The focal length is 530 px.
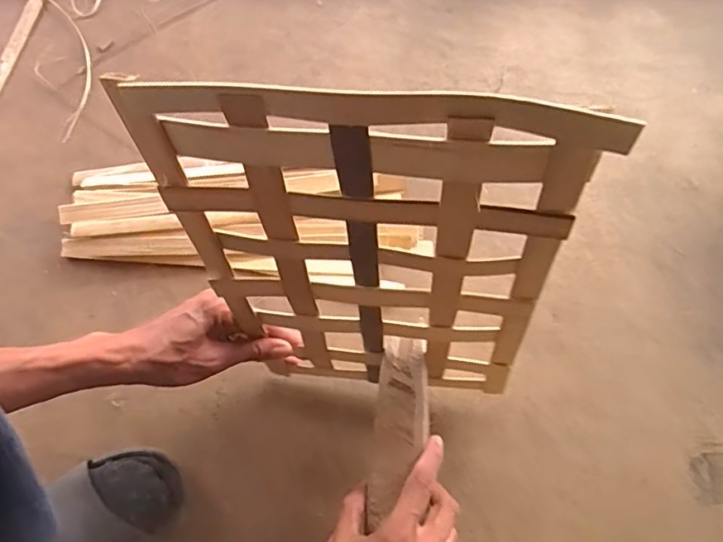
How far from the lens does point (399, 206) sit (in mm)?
287

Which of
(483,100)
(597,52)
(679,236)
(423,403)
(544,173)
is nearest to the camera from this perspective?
(483,100)

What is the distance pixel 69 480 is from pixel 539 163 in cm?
49.1

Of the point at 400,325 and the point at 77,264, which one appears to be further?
the point at 77,264

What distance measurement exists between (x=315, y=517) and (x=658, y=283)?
0.423 metres

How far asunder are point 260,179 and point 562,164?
15.3 centimetres

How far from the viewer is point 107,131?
63.2 cm

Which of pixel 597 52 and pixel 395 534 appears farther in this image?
pixel 597 52

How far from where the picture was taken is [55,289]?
585 mm

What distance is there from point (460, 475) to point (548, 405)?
11.0 centimetres

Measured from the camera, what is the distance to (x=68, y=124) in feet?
2.098

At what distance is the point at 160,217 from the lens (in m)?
0.574

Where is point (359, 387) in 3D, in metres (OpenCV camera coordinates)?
(-0.002, 0.115, 0.529)

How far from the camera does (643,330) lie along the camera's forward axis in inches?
21.73

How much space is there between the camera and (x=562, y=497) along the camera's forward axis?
49.6 cm

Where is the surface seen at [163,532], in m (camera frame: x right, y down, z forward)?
(-0.186, 0.246, 0.503)

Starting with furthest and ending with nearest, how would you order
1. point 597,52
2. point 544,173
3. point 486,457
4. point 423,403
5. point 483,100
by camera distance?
point 597,52 > point 486,457 > point 423,403 > point 544,173 > point 483,100

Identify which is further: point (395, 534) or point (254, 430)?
point (254, 430)

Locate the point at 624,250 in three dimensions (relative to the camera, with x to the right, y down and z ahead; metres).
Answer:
(0.280, -0.022, 0.570)

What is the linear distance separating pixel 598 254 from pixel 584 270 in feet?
0.080

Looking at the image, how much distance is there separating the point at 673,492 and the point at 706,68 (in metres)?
0.494

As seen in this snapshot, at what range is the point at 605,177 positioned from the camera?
0.580 m

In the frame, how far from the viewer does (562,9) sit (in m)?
0.678
